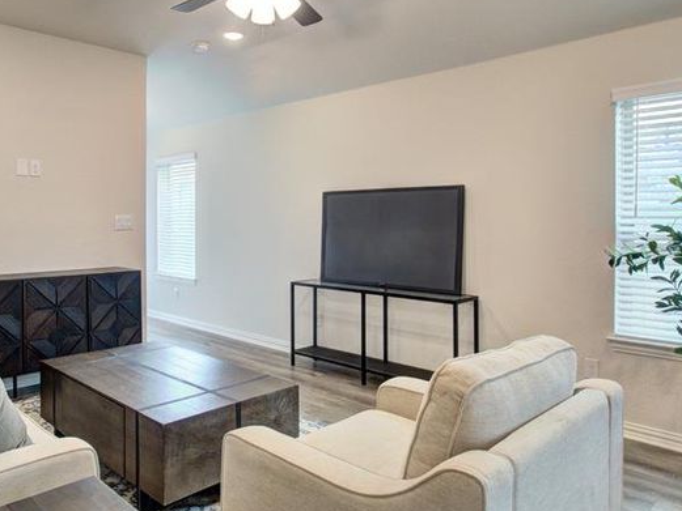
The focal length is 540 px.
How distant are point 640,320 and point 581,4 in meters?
1.93

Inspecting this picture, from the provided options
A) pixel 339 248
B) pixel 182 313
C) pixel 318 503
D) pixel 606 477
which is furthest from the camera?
pixel 182 313

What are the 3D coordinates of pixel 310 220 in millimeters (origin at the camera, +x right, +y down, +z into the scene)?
(-306, -348, 5110)

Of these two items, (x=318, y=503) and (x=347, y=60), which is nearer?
(x=318, y=503)

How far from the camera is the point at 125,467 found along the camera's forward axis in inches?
93.1

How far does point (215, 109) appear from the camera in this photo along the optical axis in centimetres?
571

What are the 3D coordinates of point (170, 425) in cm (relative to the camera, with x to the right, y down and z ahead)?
(-71, 70, 219)

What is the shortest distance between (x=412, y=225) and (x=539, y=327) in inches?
47.2

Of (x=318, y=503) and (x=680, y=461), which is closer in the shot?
(x=318, y=503)

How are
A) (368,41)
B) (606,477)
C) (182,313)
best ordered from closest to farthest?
1. (606,477)
2. (368,41)
3. (182,313)

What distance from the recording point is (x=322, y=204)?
4972 mm

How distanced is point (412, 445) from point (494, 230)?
282cm

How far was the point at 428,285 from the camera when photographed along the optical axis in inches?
168

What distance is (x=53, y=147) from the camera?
13.1ft

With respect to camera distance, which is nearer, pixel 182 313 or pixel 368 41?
pixel 368 41

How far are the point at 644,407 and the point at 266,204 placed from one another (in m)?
3.60

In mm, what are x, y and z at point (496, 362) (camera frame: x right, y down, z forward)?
(409, 282, 1489)

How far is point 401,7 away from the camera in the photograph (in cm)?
354

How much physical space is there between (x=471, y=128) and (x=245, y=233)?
2686mm

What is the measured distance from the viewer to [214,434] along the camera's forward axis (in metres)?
2.35

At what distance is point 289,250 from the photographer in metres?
5.30

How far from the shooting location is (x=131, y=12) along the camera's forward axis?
3.51m

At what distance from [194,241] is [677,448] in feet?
16.3
